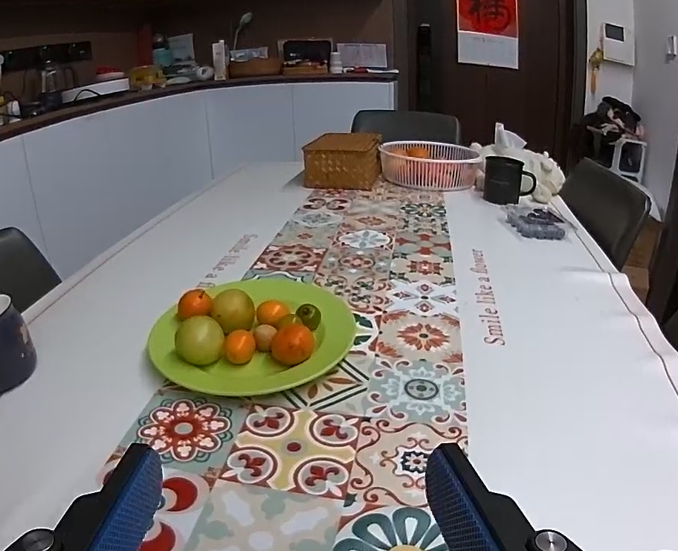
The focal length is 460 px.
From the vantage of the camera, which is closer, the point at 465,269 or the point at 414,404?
the point at 414,404

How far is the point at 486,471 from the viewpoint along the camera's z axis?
0.326m

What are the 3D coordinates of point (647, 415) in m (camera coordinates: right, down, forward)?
(0.316, 0.129, 0.371)

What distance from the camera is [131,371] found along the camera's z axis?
439 millimetres

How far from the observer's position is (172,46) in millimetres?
2224

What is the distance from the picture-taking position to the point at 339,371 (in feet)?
1.456

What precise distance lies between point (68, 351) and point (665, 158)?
2203 millimetres

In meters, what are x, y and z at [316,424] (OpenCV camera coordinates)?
(-0.018, 0.126, 0.376)

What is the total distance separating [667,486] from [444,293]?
1.204 ft

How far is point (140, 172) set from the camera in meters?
1.599

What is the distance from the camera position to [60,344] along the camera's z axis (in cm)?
47.9

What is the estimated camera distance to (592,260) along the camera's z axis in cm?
71.1

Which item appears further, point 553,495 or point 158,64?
point 158,64

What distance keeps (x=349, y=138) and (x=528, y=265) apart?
0.628 meters

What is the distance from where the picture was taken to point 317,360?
43.0 centimetres

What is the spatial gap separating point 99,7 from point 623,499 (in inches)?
96.82

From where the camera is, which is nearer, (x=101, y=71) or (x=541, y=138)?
(x=101, y=71)

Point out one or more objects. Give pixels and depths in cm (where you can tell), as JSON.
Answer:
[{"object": "woven box", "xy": [341, 160], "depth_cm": 101.6}, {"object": "green plate", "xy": [183, 382], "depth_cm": 39.0}, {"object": "white wire basket", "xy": [429, 163]}, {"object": "black mug", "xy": [505, 179], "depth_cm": 94.0}]
